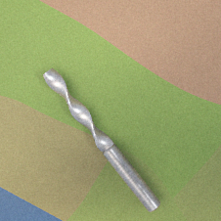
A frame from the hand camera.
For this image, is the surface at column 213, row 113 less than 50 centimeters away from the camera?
Yes
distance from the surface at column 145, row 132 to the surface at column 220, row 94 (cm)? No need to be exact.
~4 centimeters
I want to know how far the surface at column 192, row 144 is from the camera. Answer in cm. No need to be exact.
21 centimeters.
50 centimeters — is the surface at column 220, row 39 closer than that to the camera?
Yes
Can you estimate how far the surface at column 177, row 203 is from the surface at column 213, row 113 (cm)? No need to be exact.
4 centimeters
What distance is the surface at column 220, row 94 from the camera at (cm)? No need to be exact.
It's roughly 21 centimeters from the lens.
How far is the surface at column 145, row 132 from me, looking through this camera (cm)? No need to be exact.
The depth is 21 centimeters.
